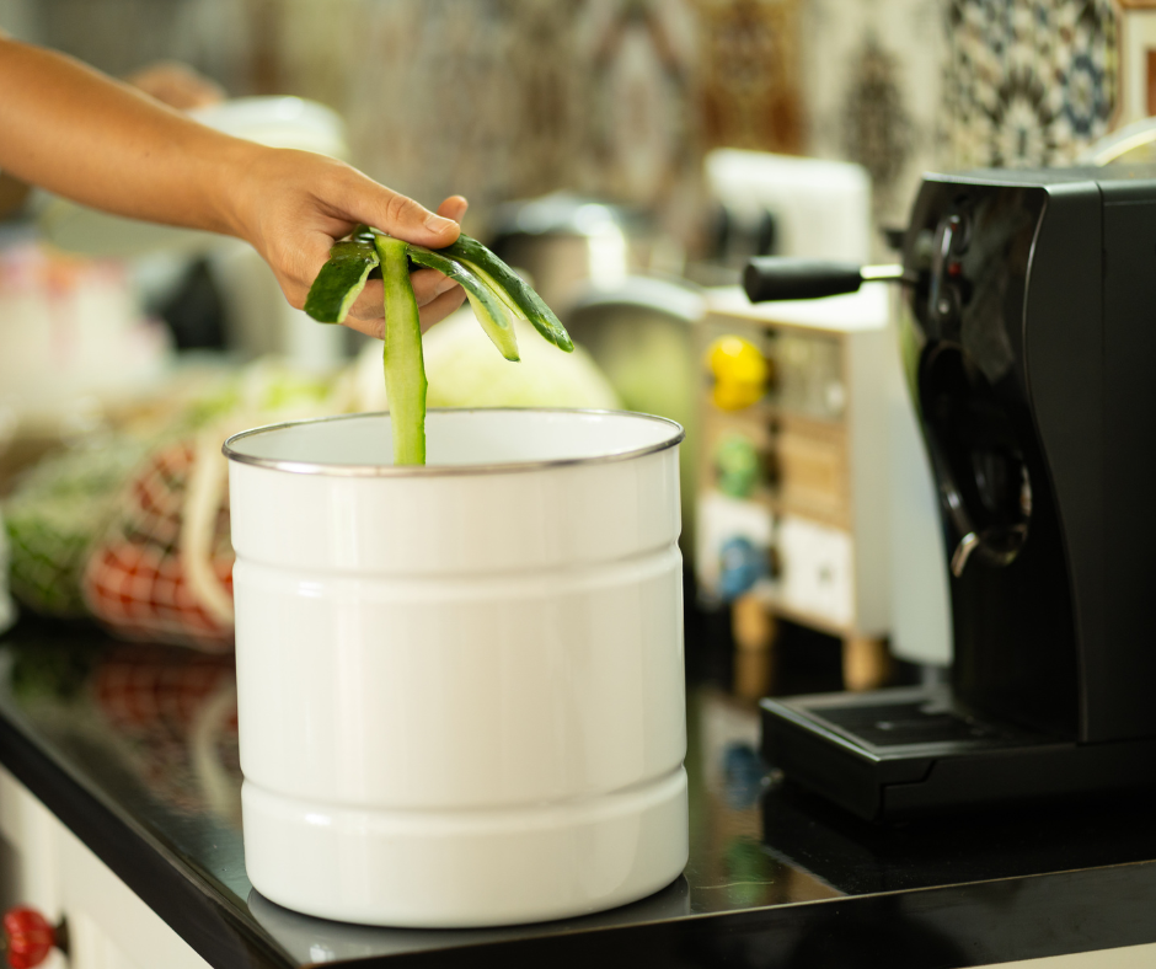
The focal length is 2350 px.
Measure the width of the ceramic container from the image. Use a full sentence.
Side to side, the width of the ceramic container is about 0.207 meters.
